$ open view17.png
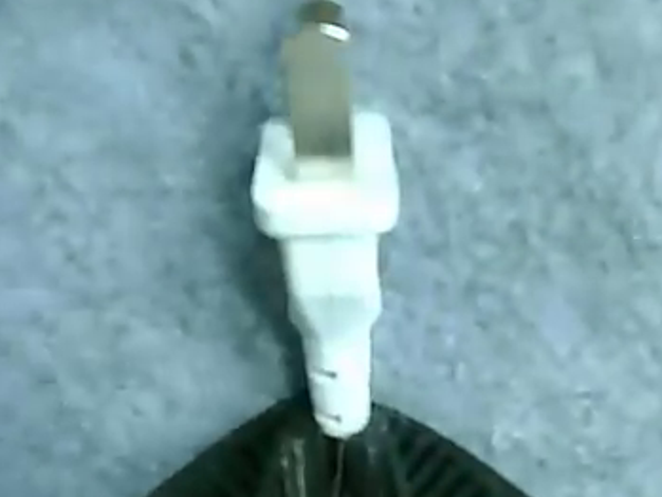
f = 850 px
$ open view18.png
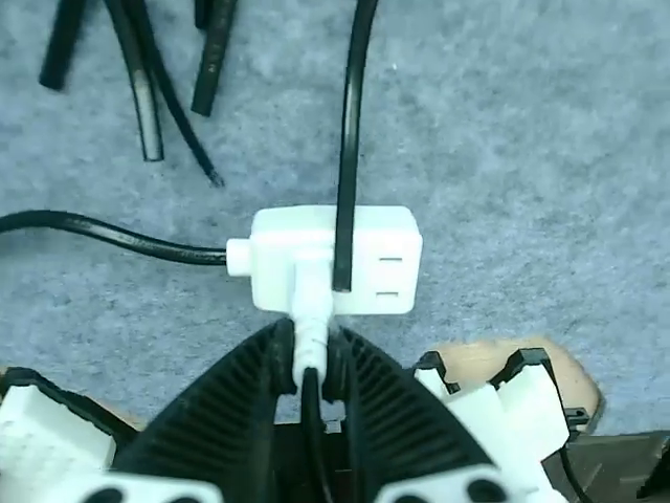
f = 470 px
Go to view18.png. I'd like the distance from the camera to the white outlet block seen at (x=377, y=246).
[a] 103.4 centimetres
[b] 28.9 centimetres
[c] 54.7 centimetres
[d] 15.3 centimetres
[d] 15.3 centimetres

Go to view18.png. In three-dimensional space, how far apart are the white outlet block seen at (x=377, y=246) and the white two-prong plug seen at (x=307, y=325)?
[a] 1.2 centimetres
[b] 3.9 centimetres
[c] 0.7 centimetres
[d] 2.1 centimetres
[b] 3.9 centimetres

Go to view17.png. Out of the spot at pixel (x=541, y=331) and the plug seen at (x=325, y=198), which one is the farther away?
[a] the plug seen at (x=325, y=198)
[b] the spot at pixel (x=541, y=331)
[b] the spot at pixel (x=541, y=331)

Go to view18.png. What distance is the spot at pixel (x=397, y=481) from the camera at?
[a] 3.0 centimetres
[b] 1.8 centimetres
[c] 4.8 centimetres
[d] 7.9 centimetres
[d] 7.9 centimetres

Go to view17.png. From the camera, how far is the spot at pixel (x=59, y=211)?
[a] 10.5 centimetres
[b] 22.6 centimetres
[a] 10.5 centimetres

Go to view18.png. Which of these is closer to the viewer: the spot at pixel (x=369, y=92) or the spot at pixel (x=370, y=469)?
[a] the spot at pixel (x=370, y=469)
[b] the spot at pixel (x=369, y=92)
[a] the spot at pixel (x=370, y=469)

